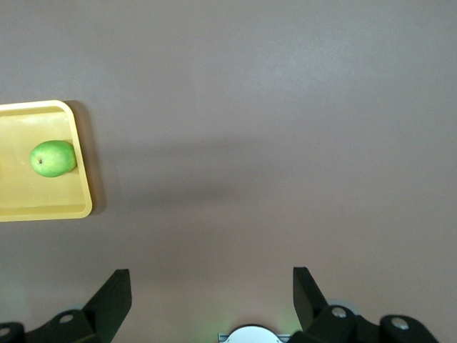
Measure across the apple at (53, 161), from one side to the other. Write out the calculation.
Real size ≈ 7.4 cm
Edges: (49, 140), (56, 175)
Size in the image = √((56 − 49)² + (175 − 140)²) = 36 px
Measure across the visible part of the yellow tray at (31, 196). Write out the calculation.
Real size ≈ 26.5 cm
Edges: (41, 101), (46, 219)
Size in the image = √((46 − 41)² + (219 − 101)²) = 118 px
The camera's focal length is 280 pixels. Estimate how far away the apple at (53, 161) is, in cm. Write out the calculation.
Depth = focal length × real size ÷ size in the image = 280 × 7.4 ÷ 36 = 57.6 cm
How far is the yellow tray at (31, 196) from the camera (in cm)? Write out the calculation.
Depth = focal length × real size ÷ size in the image = 280 × 26.5 ÷ 118 = 62.9 cm
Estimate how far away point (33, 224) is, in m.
0.679
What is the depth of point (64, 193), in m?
0.645
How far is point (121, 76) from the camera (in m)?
0.571
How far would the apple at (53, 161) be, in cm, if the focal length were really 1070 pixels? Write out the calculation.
Depth = focal length × real size ÷ size in the image = 1070 × 7.4 ÷ 36 = 219.9 cm
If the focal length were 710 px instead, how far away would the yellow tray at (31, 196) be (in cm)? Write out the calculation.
Depth = focal length × real size ÷ size in the image = 710 × 26.5 ÷ 118 = 159.4 cm
